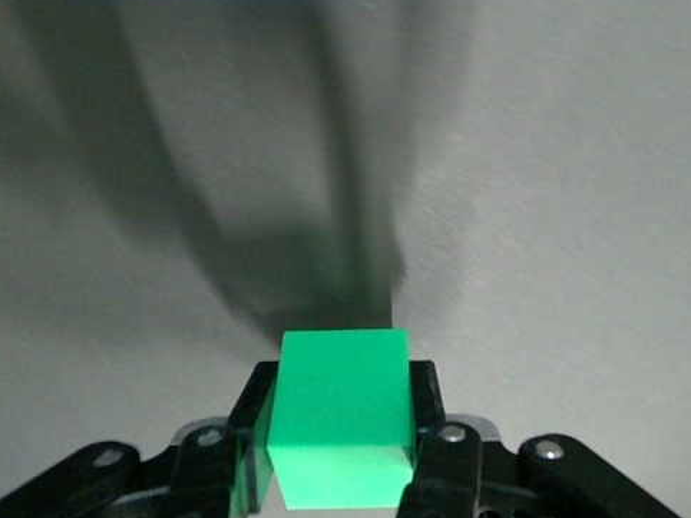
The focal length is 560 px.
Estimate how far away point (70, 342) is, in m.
0.16
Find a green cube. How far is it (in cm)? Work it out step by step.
Position in the image: (341, 416)
Opposite edges: (338, 331), (341, 509)
Size in the image = √((341 − 338)² + (509 − 331)²) = 178 px
Physical size ≈ 4.5 cm
Distance = focal length × physical size / size in the image = 560 × 4.5 / 178 = 14.2 cm
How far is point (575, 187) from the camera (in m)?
0.14
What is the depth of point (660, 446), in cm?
24.0
